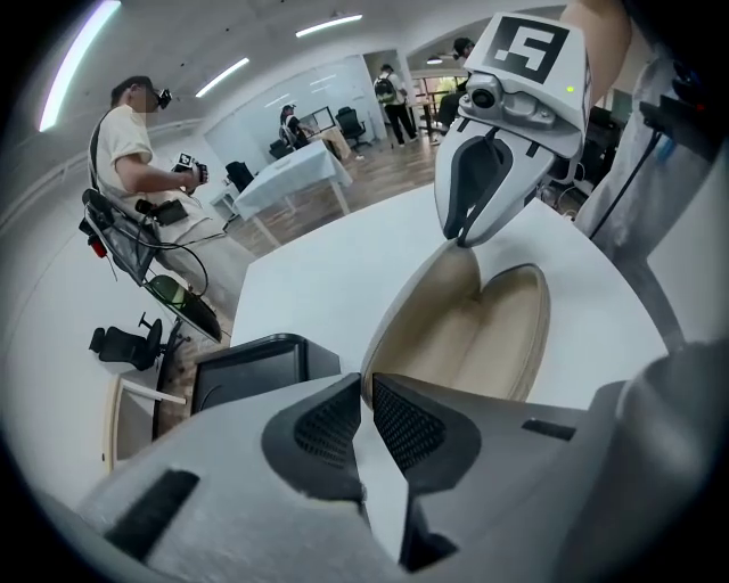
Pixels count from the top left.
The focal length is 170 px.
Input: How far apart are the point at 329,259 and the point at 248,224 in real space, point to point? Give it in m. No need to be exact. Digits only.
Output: 3.6
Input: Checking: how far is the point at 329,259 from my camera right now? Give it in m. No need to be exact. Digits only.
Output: 0.3
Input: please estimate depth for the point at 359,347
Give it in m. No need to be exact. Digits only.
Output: 0.2
